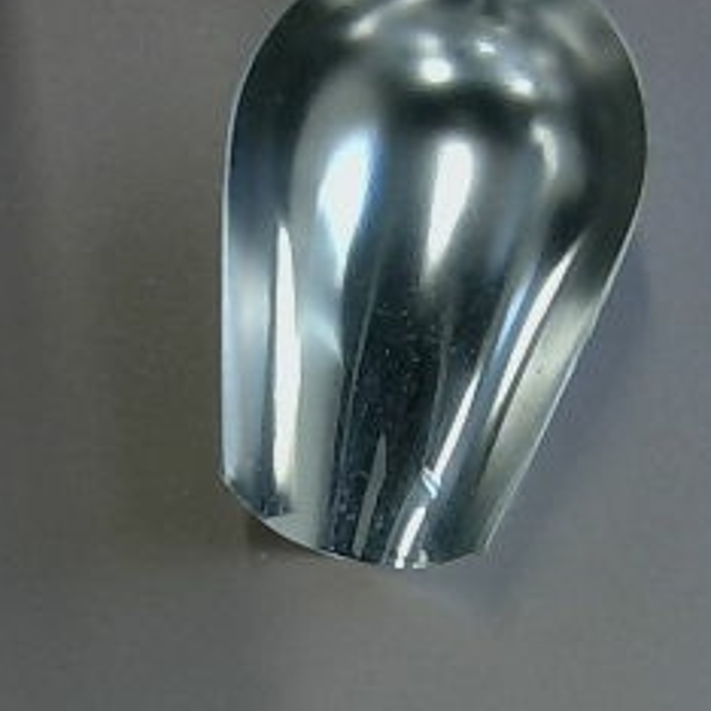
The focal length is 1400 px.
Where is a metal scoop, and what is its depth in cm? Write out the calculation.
Position in the image: (442, 123)
Edges: (229, 173), (639, 183)
Size in the image = √((639 − 229)² + (183 − 173)²) = 410 px
Real size ≈ 9.4 cm
Distance = focal length × real size ÷ size in the image = 1400 × 9.4 ÷ 410 = 32.1 cm
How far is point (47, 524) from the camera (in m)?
0.37
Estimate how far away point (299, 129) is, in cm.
32.8
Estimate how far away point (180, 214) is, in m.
0.37
